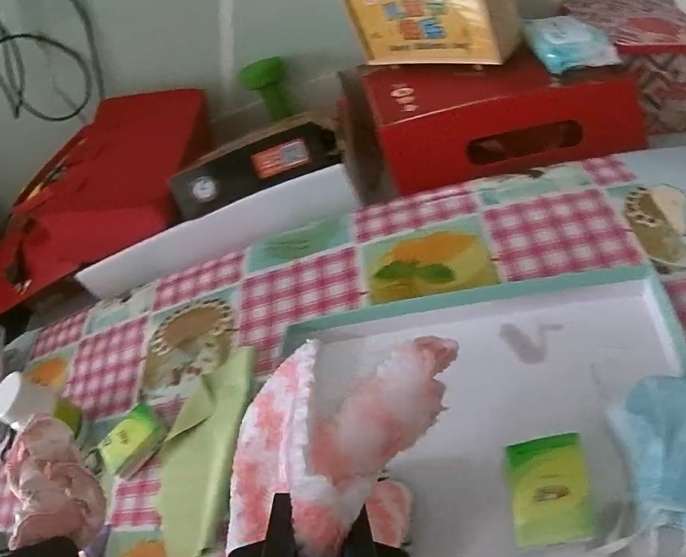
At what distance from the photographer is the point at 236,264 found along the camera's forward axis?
0.498 m

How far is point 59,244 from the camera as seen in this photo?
57.6 cm

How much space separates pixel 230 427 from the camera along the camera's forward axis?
0.353 m

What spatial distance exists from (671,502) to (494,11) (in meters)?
0.532

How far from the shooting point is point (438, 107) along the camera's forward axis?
20.29 inches

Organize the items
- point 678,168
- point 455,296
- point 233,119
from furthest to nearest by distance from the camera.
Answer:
point 233,119
point 678,168
point 455,296

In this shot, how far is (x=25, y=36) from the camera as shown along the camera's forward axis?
0.595 m

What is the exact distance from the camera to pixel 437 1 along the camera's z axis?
0.503 metres

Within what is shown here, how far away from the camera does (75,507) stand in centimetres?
19.1

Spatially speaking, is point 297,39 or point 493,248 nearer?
point 493,248

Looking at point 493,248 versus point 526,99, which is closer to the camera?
point 493,248

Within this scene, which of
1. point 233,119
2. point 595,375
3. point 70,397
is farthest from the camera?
point 233,119

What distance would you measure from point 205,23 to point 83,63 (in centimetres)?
22.1

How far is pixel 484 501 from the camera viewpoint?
0.253 metres

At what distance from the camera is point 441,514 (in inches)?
10.08

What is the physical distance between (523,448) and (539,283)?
0.127m

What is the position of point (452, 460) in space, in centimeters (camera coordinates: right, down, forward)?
(7.2, 11.3, 28.0)

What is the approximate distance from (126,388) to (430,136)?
430mm

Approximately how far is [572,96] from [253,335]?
0.446 meters

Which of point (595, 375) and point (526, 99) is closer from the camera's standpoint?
point (595, 375)

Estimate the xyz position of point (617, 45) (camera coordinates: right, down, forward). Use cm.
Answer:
(33.6, -31.0, 46.5)

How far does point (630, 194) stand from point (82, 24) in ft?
2.626

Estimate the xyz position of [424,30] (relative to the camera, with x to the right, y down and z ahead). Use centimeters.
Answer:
(10.6, -32.7, 54.7)
